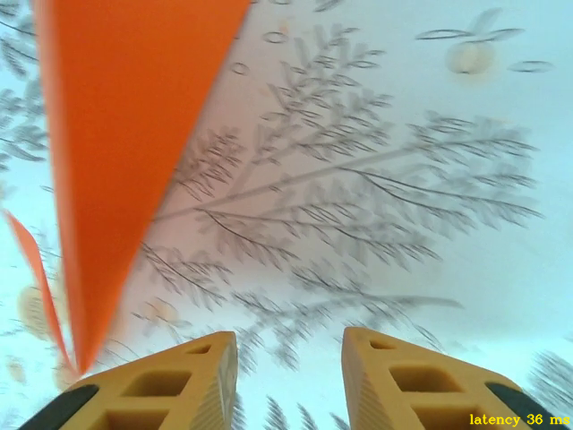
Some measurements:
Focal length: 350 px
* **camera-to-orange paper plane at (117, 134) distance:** 137 millimetres
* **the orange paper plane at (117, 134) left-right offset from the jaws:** 67 millimetres left
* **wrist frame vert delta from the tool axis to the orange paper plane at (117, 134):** 41 millimetres up
